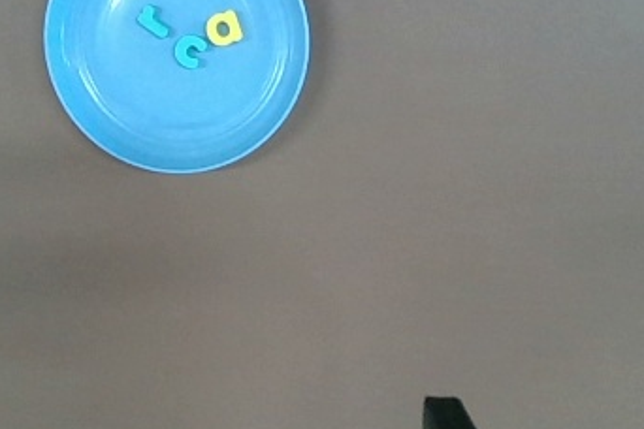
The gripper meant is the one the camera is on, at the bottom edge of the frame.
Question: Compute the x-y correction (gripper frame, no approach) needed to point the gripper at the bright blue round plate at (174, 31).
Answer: The gripper should go 55 mm to the left and 112 mm up.

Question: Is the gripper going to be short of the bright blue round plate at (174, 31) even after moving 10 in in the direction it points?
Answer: Yep

